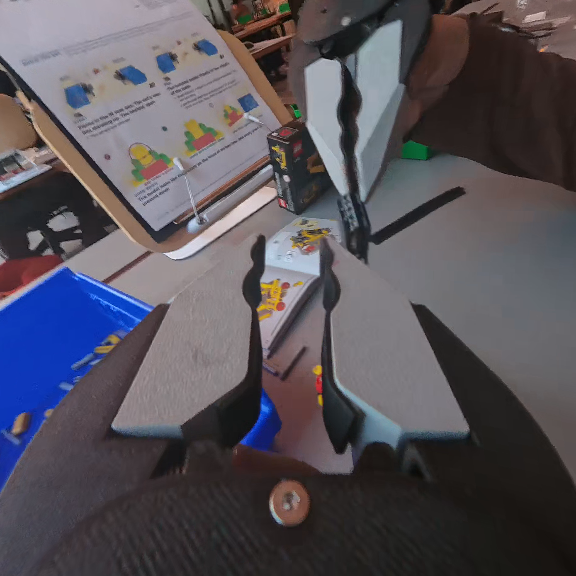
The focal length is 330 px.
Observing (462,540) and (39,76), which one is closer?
(462,540)

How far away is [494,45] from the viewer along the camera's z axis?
0.252m

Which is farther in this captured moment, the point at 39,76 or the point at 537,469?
the point at 39,76

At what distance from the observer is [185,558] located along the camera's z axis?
47mm

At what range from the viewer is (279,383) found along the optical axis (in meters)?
0.311

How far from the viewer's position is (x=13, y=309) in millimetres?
345

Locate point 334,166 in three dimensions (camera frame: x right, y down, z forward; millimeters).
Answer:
(27, -71, 189)

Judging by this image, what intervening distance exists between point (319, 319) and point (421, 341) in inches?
10.67

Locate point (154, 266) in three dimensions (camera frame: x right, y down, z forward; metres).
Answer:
(-0.212, -0.039, 0.533)

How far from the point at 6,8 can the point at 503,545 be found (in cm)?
60.6

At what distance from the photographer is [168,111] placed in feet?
1.457

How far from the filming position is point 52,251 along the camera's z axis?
2240 millimetres

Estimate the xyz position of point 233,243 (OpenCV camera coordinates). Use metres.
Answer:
(-0.084, -0.073, 0.518)

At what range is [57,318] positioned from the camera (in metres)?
0.377

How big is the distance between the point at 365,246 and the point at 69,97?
1.346 feet

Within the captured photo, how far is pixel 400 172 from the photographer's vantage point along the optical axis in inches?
21.09

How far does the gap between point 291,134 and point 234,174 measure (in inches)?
4.07

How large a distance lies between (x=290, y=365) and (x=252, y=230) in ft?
0.908

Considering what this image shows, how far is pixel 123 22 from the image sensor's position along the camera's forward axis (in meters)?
0.434

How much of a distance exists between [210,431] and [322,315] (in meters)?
0.293
